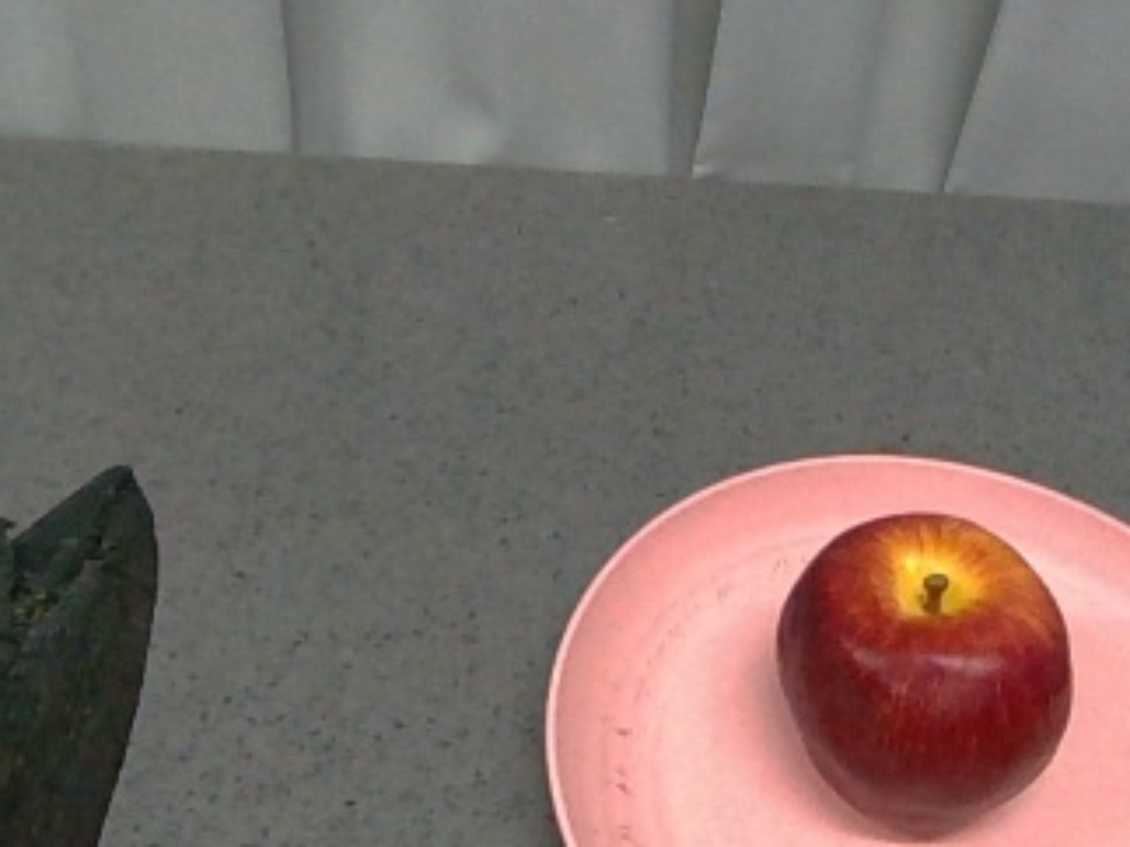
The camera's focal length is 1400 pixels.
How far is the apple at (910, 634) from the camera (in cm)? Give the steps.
True size: about 8.1 cm
Edges: (855, 525), (996, 806)
Apparent size = sqrt((996 - 855)^2 + (806 - 525)^2) = 314 px
Distance = focal length * true size / apparent size = 1400 * 8.1 / 314 = 36.1 cm
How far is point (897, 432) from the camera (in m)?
0.547
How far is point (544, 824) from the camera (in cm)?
39.0
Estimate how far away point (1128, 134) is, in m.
0.680
